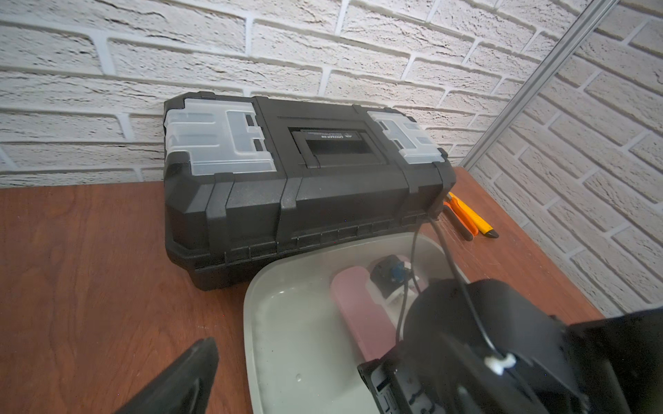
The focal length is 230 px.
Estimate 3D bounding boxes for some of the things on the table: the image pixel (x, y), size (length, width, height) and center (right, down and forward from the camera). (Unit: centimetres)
black toolbox: [250, 184]; [37.8, 18.3, 18.1]; [-2.6, -2.1, 36.5] cm

